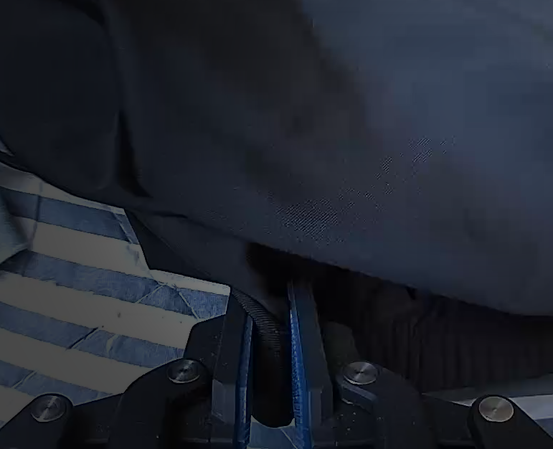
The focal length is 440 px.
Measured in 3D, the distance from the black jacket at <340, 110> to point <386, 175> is 0.019 metres.
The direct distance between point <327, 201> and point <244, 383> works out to 0.044 metres.
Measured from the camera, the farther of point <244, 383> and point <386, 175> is point <386, 175>.
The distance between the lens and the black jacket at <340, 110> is 0.103 metres.
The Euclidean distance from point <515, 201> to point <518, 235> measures 0.010 metres.
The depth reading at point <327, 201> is 0.101 metres.
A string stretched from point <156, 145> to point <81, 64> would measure 0.041 metres.
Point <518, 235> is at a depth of 0.111 metres.
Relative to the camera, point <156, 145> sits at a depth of 0.095 metres.
